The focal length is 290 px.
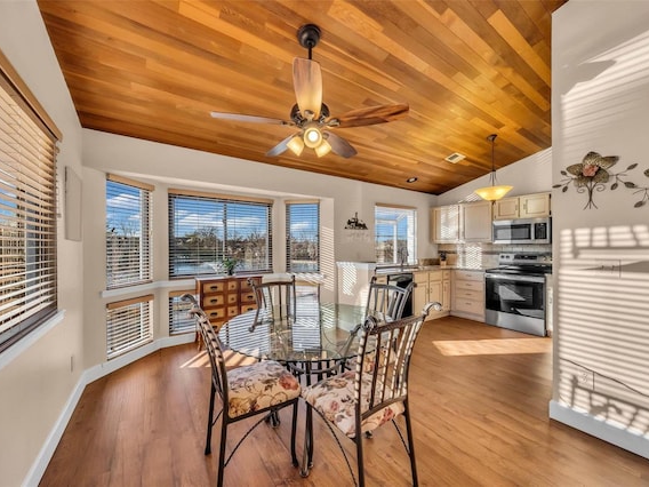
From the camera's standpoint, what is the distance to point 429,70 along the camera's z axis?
263cm

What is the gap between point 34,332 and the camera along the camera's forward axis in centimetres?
158

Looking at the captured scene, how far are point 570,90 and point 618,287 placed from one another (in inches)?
57.9

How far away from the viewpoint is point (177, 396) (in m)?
2.57

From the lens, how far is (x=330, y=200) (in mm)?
4695

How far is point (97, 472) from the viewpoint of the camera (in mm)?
1697

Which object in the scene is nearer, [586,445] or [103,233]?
[586,445]

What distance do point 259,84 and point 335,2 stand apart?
0.90 m

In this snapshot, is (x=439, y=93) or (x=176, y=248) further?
(x=176, y=248)

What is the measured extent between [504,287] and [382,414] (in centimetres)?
405

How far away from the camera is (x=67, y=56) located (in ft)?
6.69

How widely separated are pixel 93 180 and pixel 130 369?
2.02 meters

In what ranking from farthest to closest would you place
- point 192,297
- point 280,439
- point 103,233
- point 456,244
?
point 456,244 → point 103,233 → point 280,439 → point 192,297

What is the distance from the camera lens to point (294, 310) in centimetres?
285

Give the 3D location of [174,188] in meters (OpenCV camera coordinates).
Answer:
(-2.01, -0.74, 3.82)

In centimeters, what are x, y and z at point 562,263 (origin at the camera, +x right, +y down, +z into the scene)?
(182, 15, 233)

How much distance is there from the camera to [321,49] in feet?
7.36

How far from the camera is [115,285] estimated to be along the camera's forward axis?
3.16m

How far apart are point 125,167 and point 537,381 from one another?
4.69 meters

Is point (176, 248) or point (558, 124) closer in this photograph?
point (558, 124)

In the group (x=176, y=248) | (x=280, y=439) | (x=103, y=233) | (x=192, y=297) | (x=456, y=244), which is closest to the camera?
(x=192, y=297)

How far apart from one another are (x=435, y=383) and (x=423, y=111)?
282cm

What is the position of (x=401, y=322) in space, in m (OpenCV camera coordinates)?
(0.37, 0.38, 1.44)
